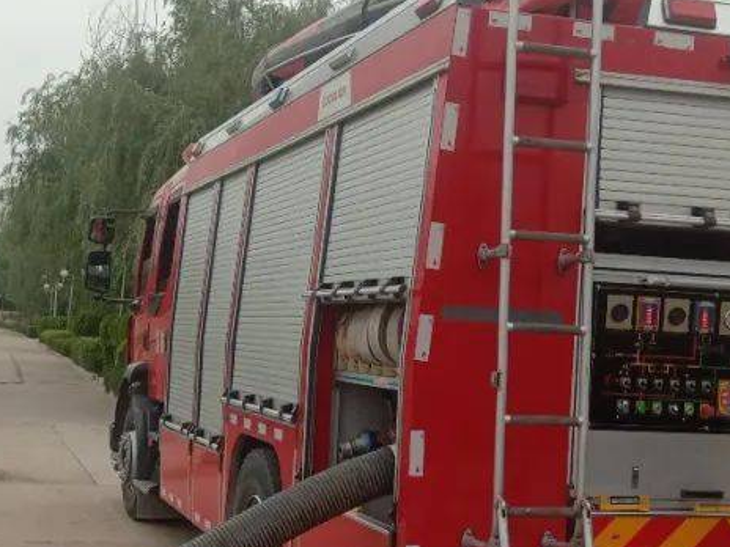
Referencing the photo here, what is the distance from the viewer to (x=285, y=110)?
7.30m

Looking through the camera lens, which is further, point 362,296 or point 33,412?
point 33,412

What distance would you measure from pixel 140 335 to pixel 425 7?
6.23 metres

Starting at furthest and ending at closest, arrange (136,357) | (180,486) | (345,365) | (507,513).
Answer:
(136,357), (180,486), (345,365), (507,513)

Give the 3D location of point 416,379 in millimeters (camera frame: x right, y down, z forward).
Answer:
(175, 364, 4911)

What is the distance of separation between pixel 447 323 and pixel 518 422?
424 millimetres

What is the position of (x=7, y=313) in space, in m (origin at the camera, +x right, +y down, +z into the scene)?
(-18.89, 2.15, 76.29)

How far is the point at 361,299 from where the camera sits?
18.6ft

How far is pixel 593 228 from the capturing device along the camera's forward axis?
5109mm

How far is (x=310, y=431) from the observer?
623 cm

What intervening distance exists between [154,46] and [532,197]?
1863cm

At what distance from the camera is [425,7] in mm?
5655

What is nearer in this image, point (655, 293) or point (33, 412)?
point (655, 293)

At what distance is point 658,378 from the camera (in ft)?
17.8

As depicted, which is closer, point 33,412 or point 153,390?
point 153,390

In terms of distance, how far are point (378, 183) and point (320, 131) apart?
1.00 m

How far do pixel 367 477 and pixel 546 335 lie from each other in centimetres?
81

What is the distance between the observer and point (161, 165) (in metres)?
20.8

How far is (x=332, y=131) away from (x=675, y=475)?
2.11 m

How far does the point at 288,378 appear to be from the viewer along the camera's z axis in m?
6.55

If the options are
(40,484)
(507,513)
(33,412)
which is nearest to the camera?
(507,513)

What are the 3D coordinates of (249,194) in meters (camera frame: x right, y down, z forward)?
(-0.63, -0.43, 7.94)

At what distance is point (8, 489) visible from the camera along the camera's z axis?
43.7 ft
